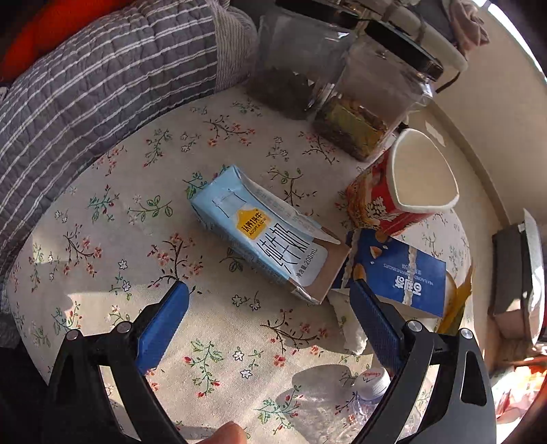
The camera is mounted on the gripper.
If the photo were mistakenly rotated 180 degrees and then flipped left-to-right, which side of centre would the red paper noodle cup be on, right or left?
right
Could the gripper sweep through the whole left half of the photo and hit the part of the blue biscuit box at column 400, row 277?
no
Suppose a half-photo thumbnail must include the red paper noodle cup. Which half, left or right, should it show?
right
